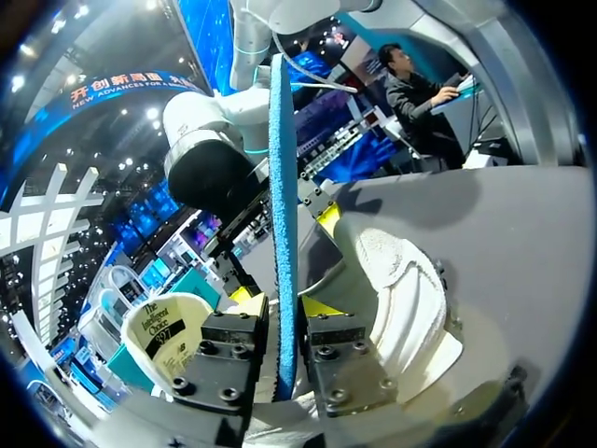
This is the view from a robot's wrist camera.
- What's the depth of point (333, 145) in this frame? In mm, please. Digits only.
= 2383
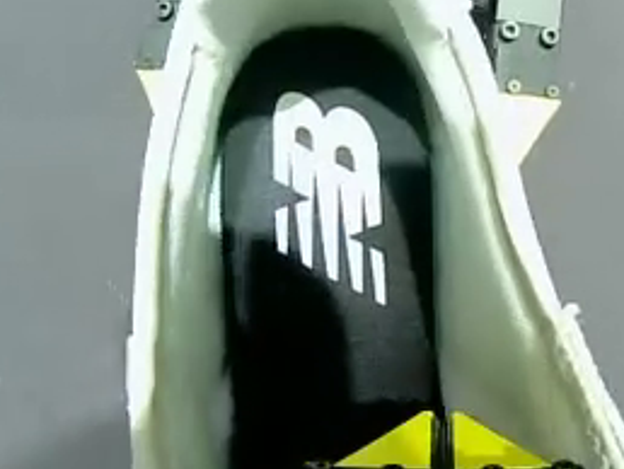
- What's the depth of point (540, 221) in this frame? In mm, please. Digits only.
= 177
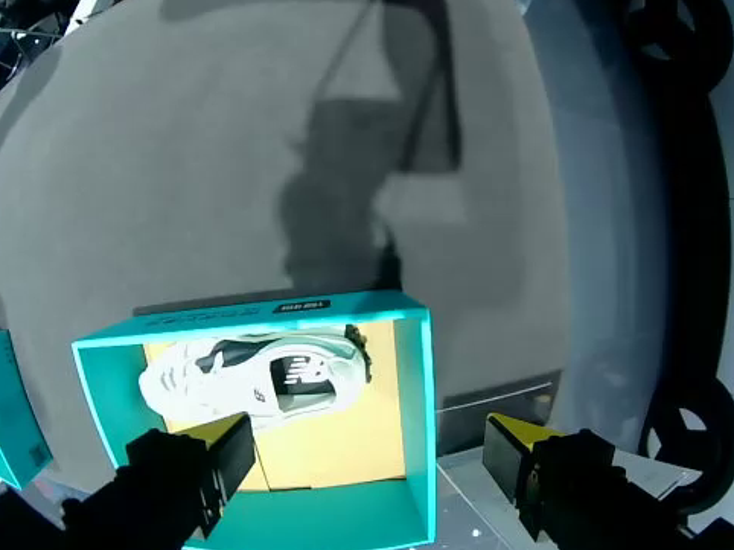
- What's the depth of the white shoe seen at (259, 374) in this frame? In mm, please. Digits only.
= 287
